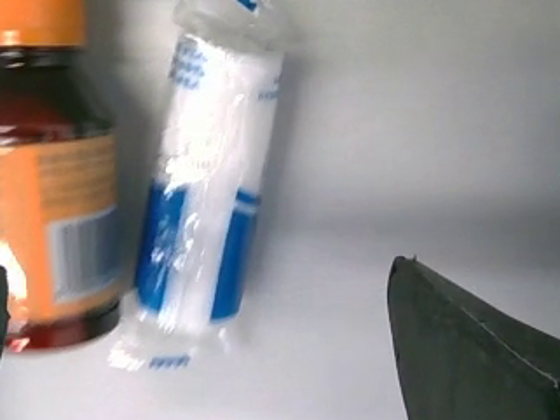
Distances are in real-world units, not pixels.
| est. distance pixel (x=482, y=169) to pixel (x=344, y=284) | 0.055 m |
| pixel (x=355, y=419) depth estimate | 0.230 m |
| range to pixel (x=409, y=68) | 0.209 m |
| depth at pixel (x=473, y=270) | 0.221 m |
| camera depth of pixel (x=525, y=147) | 0.214 m |
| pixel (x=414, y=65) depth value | 0.209 m |
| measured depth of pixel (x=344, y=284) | 0.221 m |
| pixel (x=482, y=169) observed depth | 0.215 m |
